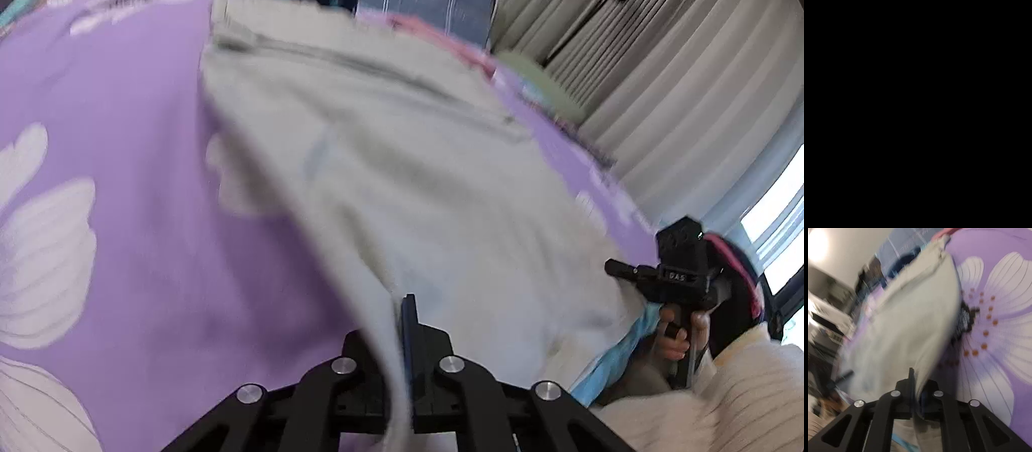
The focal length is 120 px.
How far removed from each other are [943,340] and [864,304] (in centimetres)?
109.5

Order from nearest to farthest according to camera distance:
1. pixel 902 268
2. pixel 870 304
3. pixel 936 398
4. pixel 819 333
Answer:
pixel 936 398 → pixel 902 268 → pixel 870 304 → pixel 819 333

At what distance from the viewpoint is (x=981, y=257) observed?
0.477 feet

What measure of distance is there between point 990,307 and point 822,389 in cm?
46.6

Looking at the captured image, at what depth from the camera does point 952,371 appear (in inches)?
4.89

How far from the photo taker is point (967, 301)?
14.5cm

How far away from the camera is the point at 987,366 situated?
0.318 ft

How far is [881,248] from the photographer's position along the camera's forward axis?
104.0 cm

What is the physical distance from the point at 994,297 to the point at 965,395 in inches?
4.54

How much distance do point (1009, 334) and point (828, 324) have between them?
4508 millimetres

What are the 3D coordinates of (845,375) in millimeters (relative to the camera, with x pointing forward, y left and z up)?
(307, 234, -113)

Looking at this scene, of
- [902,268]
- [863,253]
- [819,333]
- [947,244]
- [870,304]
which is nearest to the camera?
[947,244]

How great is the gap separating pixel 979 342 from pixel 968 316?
0.130 feet

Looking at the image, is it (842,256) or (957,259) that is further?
(842,256)

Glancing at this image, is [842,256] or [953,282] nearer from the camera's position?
[953,282]

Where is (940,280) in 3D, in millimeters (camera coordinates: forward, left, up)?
(197, -39, 111)

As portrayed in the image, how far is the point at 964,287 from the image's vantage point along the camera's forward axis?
0.16 meters

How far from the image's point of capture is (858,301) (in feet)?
4.28

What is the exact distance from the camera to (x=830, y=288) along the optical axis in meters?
2.96

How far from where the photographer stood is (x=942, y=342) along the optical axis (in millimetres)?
126

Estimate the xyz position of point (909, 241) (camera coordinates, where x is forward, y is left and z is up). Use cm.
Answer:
(83.6, 9.3, 95.3)

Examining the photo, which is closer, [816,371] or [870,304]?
[816,371]

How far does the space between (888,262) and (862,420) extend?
1.37 metres
